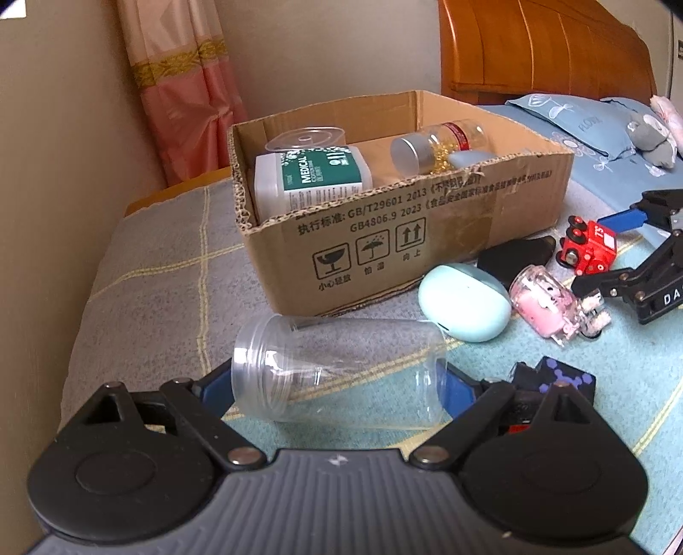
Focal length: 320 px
**What distance separates the mint egg-shaped case @ (465,303) from the camera?
Options: 170mm | 357mm**
170mm

**Guess how far the spot at (393,245) is from the lens.
Options: 101mm | 177mm**
177mm

**distance camera the medical cotton tub @ (307,179)
Options: 212mm | 120mm**
212mm

**Can you tell how much farther the camera is from the spot at (370,311) than from the spot at (91,421)?
Options: 89mm | 135mm**
135mm

**The medical cotton tub @ (307,179) to the open cardboard box @ (384,239), how far?
Options: 77mm | 33mm | 51mm**
77mm

**Depth estimate for the open cardboard box @ (384,239), please.
Options: 172mm | 89mm**
172mm

**What's the extra depth of the spot at (296,63) beyond the spot at (263,230)?
Options: 405mm | 691mm**
691mm

